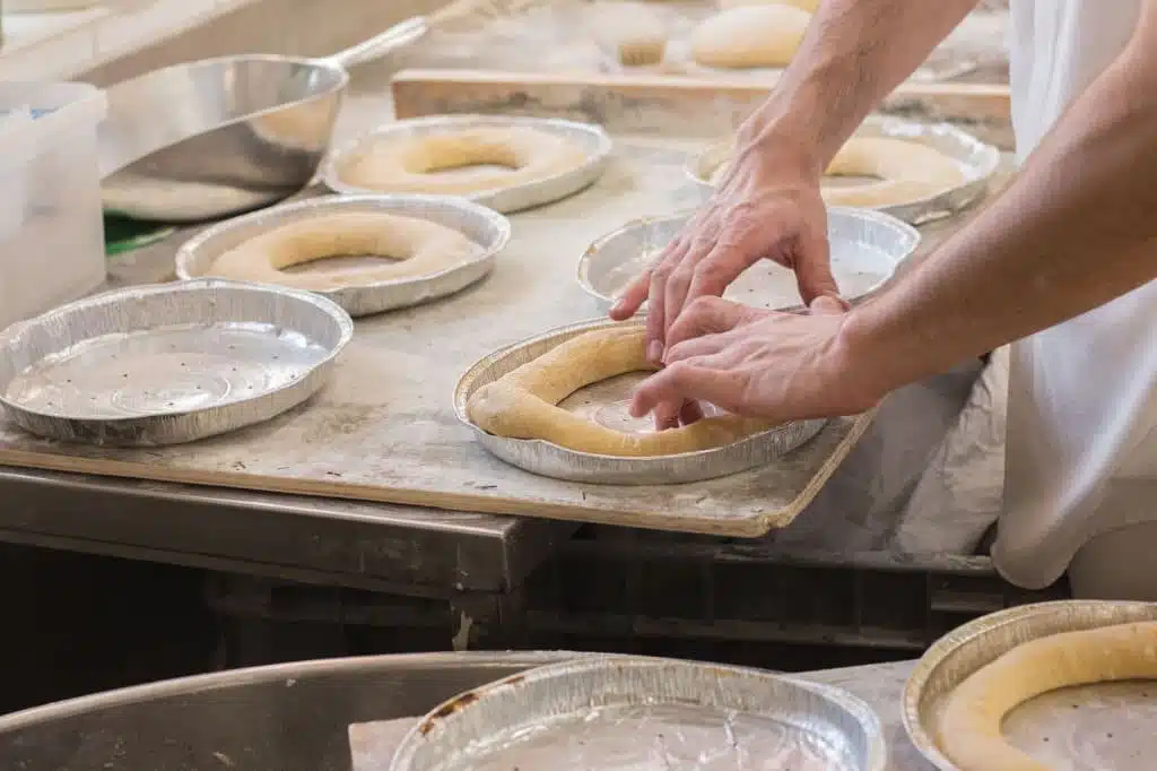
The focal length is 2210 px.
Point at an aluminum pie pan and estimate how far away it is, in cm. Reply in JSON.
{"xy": [614, 465], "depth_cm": 149.1}
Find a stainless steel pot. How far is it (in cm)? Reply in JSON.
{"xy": [226, 131], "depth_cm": 195.4}
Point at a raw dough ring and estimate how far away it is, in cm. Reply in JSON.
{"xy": [577, 372], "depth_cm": 165.2}
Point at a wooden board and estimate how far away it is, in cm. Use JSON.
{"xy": [670, 102], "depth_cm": 229.0}
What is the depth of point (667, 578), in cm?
162.3
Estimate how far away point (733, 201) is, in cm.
171.0
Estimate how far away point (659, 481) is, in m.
1.499
